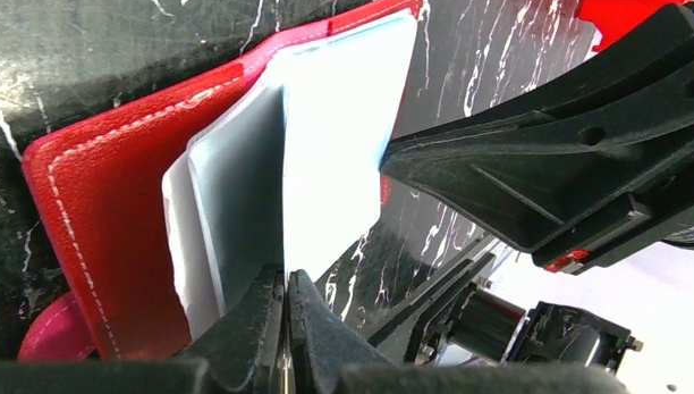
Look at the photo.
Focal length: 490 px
Question: I need to know if the spot at pixel column 0, row 51 is closer than 18 cm to the camera.
Answer: Yes

Question: Estimate the camera's range to the spot at pixel column 477, row 102. Report lengths in cm. Leave out the unit.
Answer: 33.7

Question: Is the spot at pixel column 364, row 266 nearer the camera than the spot at pixel column 205, row 252 is?
Answer: No

